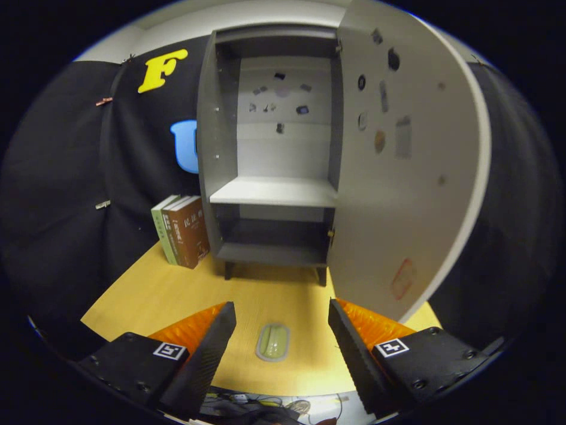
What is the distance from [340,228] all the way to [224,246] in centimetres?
36.8

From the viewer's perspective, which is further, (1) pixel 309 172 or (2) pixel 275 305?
(1) pixel 309 172

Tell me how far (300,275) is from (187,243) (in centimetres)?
40.0

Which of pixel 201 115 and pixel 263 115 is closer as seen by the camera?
pixel 201 115

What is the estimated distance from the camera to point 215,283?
1.852 ft

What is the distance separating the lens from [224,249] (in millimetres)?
588

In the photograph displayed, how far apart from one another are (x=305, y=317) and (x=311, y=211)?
0.436 m

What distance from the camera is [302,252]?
0.575 metres

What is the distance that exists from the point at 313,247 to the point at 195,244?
412 millimetres

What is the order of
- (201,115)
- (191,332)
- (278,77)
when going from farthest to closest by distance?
1. (278,77)
2. (201,115)
3. (191,332)

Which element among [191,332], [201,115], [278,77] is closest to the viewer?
[191,332]

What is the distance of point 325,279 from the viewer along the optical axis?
568mm

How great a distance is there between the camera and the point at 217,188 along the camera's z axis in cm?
54.6

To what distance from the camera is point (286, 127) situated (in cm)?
65.3

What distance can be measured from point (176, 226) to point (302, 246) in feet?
1.346

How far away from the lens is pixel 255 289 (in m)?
0.544

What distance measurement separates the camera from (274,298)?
1.675 feet

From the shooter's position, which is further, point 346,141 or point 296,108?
point 296,108

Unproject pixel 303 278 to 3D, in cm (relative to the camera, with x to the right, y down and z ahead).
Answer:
(6.8, 24.2, 59.5)

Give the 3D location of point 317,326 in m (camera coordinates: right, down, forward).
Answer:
(0.088, 0.329, 0.411)

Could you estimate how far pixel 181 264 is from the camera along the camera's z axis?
0.636 m

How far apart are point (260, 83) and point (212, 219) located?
1.932 ft

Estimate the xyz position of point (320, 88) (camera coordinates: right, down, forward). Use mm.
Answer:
(136, -528, 579)
